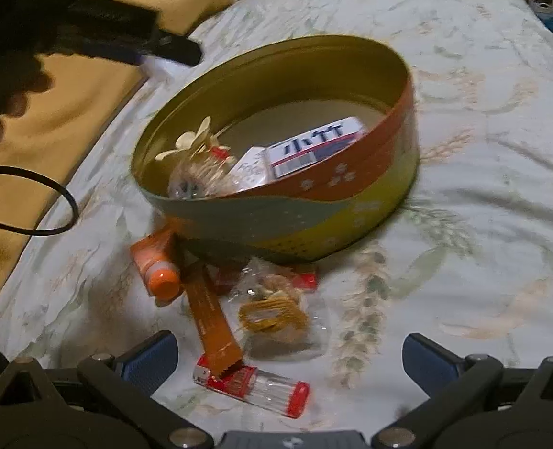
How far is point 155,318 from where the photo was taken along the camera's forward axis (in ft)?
0.91

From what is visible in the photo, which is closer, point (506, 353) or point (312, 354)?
point (506, 353)

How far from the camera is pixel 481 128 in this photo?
0.946ft

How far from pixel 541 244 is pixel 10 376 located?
278 millimetres

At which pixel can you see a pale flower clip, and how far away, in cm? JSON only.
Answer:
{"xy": [187, 141], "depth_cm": 36.0}

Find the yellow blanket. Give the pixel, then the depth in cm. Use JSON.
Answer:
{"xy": [72, 103], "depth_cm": 50.1}

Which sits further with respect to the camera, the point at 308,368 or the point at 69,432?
the point at 308,368

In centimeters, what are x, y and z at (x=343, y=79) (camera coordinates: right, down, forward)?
(7.6, -16.9, 38.3)

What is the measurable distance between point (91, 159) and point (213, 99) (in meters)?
0.23

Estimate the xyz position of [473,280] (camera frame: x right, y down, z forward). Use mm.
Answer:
(125, 35, 201)

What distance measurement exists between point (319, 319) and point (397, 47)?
0.41 m

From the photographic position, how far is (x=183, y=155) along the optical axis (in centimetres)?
33.9

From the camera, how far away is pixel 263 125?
1.356ft

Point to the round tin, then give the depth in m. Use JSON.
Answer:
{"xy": [297, 174], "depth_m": 0.212}

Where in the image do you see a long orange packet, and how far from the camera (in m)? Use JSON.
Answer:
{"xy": [211, 318], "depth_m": 0.250}

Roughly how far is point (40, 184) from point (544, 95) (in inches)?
26.07

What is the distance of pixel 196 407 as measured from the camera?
0.21m

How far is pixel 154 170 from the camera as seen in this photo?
0.35 m

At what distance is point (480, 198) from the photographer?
24.1cm

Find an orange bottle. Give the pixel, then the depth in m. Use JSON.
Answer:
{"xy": [156, 270], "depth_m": 0.286}

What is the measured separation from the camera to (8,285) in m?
0.36

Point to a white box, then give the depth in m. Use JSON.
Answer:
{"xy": [316, 148], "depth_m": 0.258}

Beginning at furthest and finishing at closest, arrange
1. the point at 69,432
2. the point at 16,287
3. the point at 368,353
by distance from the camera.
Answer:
the point at 16,287 → the point at 368,353 → the point at 69,432
